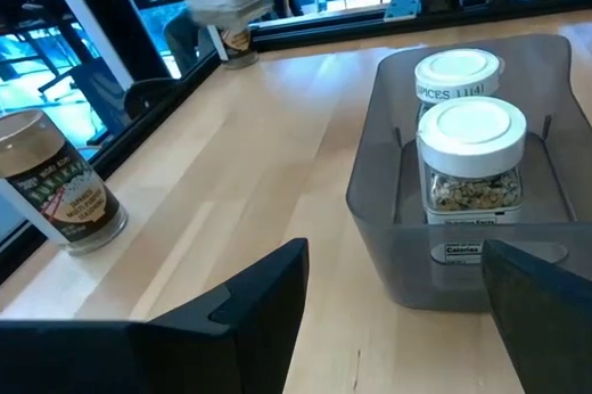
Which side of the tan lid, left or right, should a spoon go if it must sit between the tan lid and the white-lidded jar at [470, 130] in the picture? right
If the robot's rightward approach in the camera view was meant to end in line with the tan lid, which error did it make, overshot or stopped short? overshot
